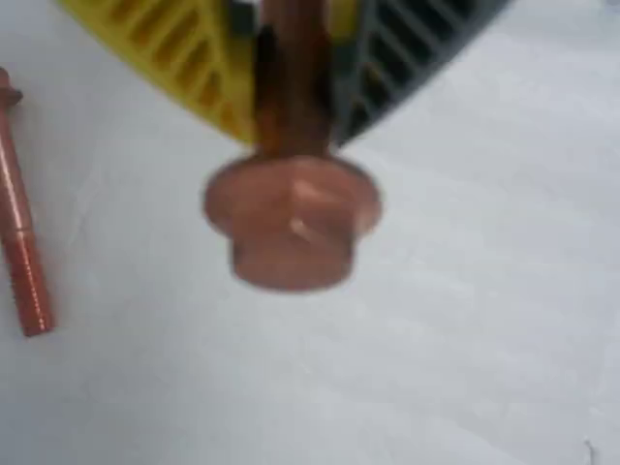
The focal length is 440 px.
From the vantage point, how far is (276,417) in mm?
247

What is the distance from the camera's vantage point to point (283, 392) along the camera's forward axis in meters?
0.249

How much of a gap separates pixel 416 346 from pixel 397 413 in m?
0.038

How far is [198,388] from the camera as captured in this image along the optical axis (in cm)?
25.2

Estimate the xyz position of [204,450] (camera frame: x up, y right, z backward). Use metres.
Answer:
(-0.123, -0.059, -0.247)

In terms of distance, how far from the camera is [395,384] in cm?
24.6

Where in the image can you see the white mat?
[466, 368]

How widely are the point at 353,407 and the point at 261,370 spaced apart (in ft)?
0.183

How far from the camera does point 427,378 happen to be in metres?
0.245

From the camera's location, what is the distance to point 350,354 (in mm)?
250

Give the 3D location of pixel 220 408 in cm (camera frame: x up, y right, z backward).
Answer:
(-10.0, -5.1, -25.0)

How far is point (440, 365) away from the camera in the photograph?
9.66 inches

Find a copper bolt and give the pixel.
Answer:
(291, 223)

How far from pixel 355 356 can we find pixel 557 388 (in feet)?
0.363

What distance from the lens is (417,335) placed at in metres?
0.248

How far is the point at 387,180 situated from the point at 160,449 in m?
0.203
